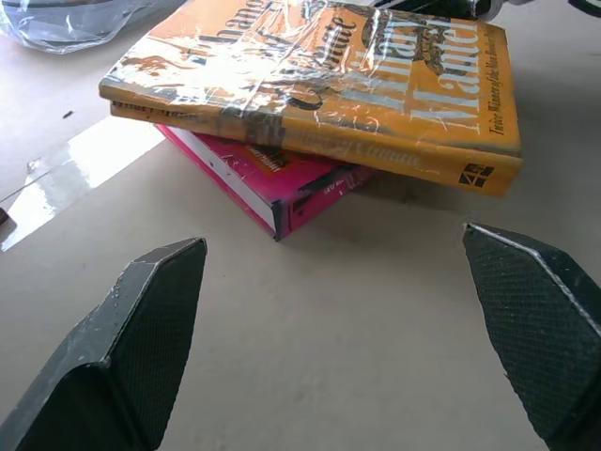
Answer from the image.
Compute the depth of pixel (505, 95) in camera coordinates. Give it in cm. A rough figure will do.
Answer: approximately 21 centimetres
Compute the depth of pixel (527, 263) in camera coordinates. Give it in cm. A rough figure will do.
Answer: approximately 8 centimetres
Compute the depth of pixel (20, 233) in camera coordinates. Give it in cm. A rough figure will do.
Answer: approximately 21 centimetres
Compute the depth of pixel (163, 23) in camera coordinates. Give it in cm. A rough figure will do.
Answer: approximately 24 centimetres
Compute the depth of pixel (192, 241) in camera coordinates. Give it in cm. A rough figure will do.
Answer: approximately 9 centimetres
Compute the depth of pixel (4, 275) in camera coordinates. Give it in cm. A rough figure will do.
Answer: approximately 19 centimetres
